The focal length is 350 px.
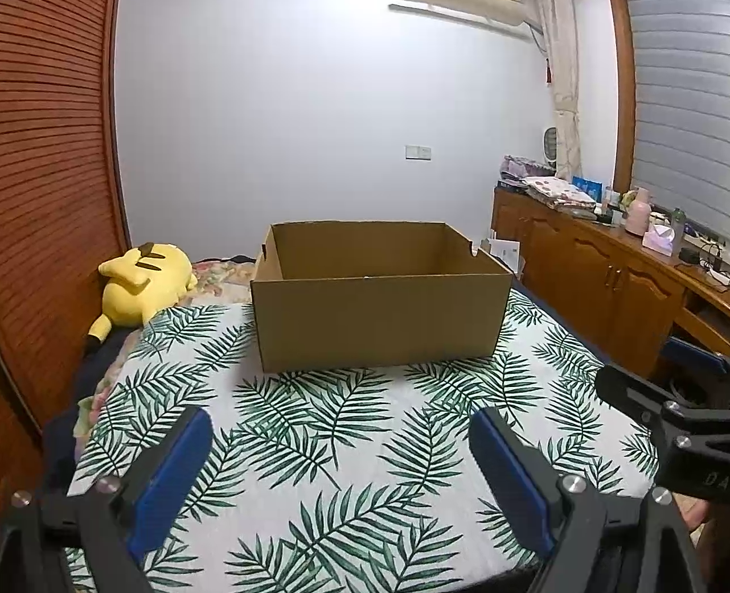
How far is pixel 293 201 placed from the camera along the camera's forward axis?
2.099 m

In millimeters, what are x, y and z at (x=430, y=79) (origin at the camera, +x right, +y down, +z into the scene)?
(436, -1380, 1890)

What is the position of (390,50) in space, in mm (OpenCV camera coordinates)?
(180, -1512, 1764)

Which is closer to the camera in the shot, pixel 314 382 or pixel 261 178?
pixel 314 382

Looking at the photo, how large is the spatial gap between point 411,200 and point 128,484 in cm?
232.2

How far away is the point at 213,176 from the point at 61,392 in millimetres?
1644

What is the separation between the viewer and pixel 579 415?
1.159ft

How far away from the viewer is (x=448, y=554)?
8.40 inches

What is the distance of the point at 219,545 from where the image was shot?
20.6 cm

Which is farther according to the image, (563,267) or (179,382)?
(563,267)

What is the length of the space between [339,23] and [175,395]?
2175 millimetres

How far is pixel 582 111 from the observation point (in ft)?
5.616

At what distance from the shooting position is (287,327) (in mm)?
385

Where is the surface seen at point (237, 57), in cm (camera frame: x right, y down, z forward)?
(-71.5, -142.0, 160.0)

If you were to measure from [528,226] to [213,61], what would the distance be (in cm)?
214.5

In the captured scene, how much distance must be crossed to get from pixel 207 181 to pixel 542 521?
224.1 cm

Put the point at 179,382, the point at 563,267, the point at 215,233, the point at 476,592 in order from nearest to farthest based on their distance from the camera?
the point at 476,592 < the point at 179,382 < the point at 563,267 < the point at 215,233

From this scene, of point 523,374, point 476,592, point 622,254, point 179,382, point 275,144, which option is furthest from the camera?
point 275,144

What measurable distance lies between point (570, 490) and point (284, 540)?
239 millimetres

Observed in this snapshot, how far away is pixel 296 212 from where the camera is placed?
213.6 cm

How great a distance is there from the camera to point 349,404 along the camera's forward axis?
370 millimetres

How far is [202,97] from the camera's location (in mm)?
1666

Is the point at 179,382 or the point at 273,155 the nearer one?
the point at 179,382
